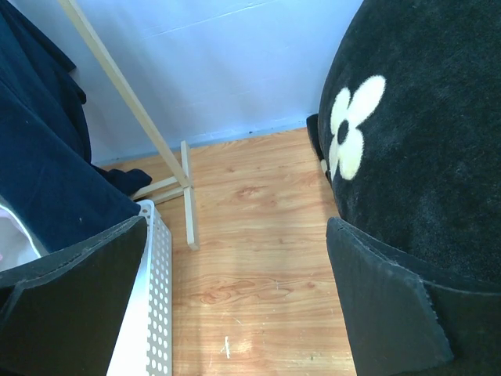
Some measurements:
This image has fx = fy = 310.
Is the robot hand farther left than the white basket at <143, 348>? No
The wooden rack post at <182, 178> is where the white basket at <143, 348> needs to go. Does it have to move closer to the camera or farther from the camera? Farther
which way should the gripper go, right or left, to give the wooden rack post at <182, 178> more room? Right
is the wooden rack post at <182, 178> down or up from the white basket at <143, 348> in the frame Up
